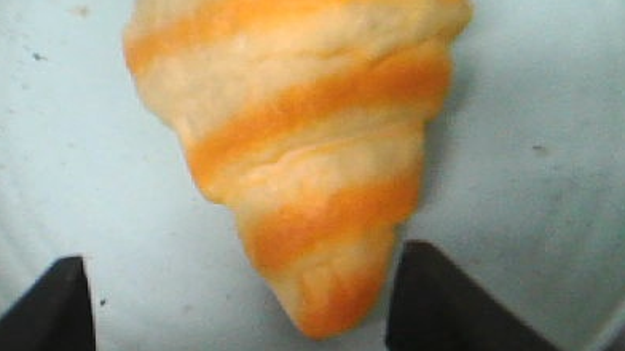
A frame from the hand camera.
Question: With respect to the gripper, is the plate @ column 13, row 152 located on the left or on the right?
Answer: left

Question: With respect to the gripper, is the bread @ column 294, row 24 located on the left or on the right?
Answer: right

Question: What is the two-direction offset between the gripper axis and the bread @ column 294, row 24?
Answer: 11 mm to the right, then 25 mm up

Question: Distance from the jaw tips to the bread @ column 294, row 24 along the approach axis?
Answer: about 67 mm

